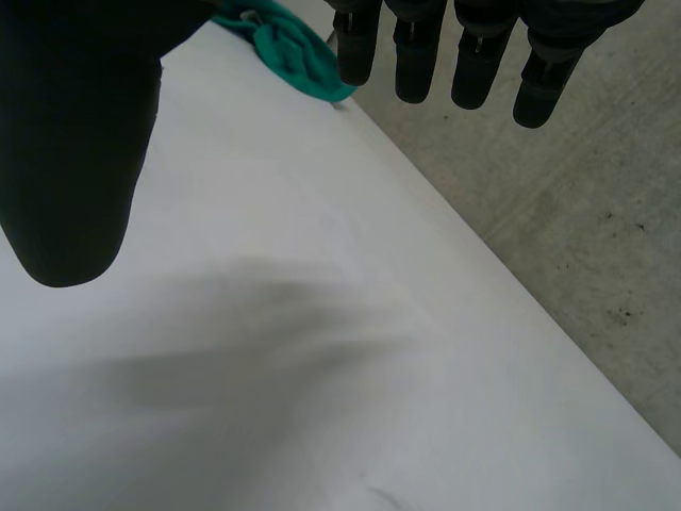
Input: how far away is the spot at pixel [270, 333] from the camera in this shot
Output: Maybe 21.0 centimeters.
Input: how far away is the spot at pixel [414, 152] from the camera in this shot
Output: Maybe 75.4 centimeters.
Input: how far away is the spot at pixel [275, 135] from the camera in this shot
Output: Maybe 41.0 centimeters.
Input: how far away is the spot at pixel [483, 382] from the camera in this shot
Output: Maybe 31.4 centimeters.
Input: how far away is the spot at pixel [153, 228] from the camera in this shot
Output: Maybe 21.2 centimeters.
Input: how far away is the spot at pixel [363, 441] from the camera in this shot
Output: Maybe 19.7 centimeters.
